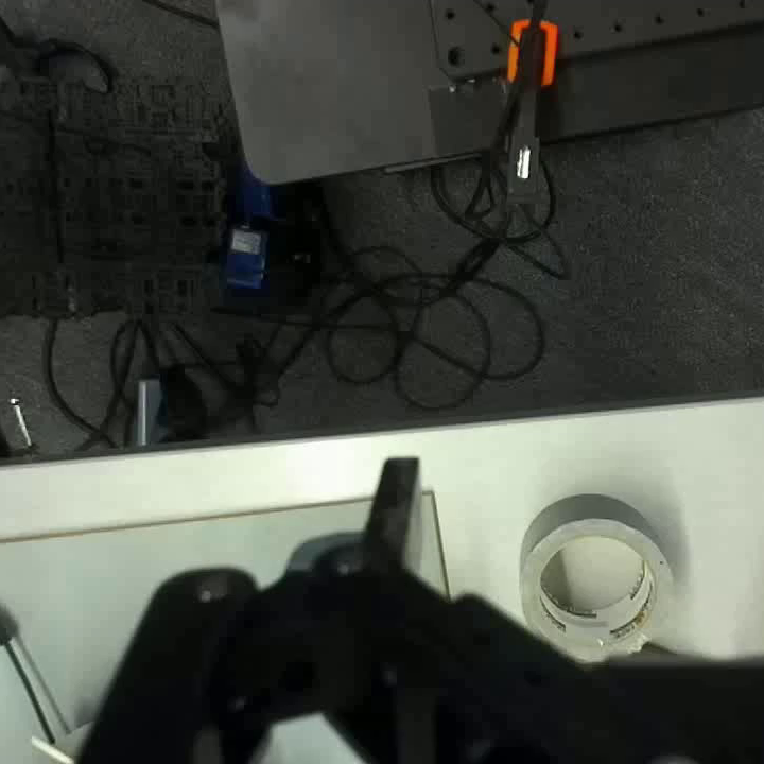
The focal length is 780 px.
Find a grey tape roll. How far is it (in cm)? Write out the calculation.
Location: (593, 635)
Opposite edges: (521, 577), (672, 577)
Size in the image = 672 - 521 = 151 px
Real size ≈ 10.1 cm
Distance = focal length * real size / size in the image = 780 * 10.1 / 151 = 52.2 cm
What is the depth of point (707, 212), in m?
1.27
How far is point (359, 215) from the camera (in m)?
1.33
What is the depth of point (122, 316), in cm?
140.6
